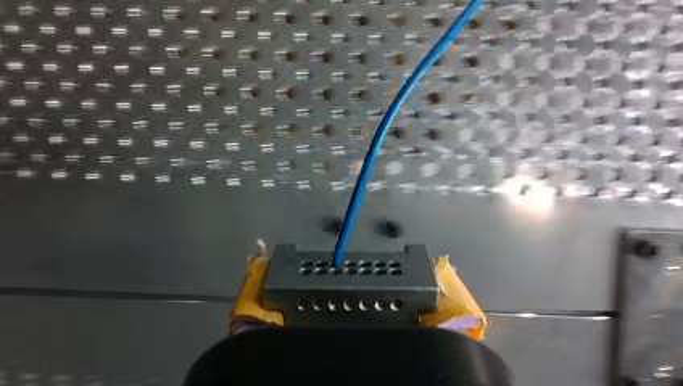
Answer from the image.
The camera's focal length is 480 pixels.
Q1. Find the depth of the spot at pixel (x=567, y=288). Measure in mm.
A1. Approx. 276 mm.

Q2. Please compute the straight-line distance between the spot at pixel (x=368, y=131) and the spot at pixel (x=97, y=45). Measure in mm.
A2. Approx. 155 mm.

Q3. how about the spot at pixel (x=97, y=45), is it farther than 410 mm from the camera
True or false?
A3. False.

Q4. So how far is the spot at pixel (x=484, y=53) from the spot at pixel (x=318, y=172)? Measure in mm.
A4. Approx. 111 mm.

Q5. Say the depth of the spot at pixel (x=662, y=311). Measure in mm.
A5. Approx. 272 mm.

Q6. Quick check: how far is the spot at pixel (x=567, y=288) from the spot at pixel (x=662, y=311)? Measure in mm.
A6. Approx. 53 mm.

Q7. Find the depth of the spot at pixel (x=661, y=206). Measure in mm.
A7. Approx. 270 mm.

